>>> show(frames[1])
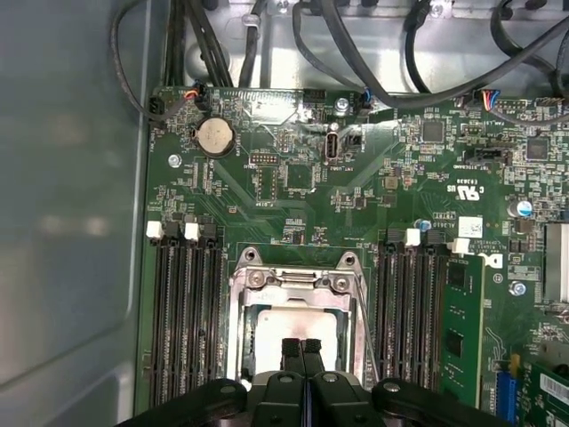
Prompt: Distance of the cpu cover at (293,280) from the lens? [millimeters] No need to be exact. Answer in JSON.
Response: {"value_mm": 193}

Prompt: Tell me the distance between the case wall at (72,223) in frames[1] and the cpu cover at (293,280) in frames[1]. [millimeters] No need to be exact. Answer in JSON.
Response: {"value_mm": 109}

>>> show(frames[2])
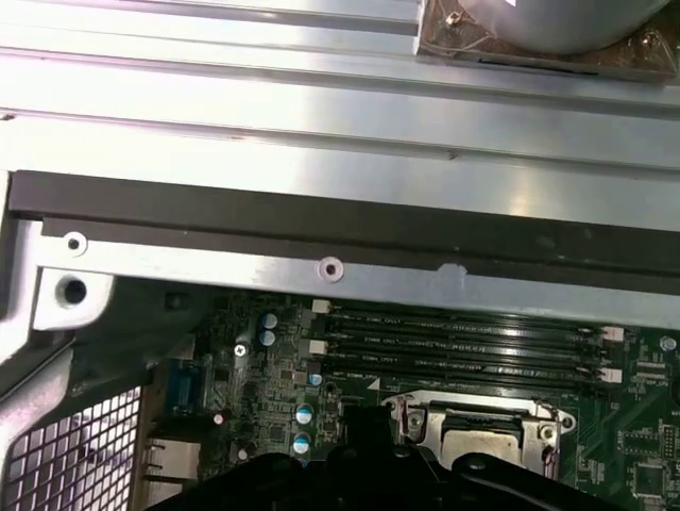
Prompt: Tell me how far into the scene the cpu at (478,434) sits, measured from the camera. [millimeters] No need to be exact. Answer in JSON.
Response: {"value_mm": 214}

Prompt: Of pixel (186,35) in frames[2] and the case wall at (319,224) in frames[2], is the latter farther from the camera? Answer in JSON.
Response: {"value": false}

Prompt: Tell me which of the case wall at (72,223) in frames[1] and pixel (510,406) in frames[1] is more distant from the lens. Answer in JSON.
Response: {"value": "pixel (510,406) in frames[1]"}

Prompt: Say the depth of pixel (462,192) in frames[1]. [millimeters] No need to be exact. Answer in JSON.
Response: {"value_mm": 196}

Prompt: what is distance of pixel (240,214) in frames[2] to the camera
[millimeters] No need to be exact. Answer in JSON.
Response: {"value_mm": 81}

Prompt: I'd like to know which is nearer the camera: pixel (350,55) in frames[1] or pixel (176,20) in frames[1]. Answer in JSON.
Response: {"value": "pixel (350,55) in frames[1]"}

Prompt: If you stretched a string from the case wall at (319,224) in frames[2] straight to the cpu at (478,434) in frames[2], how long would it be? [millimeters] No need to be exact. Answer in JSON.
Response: {"value_mm": 181}

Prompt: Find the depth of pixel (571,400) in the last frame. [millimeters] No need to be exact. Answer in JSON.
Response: {"value_mm": 223}

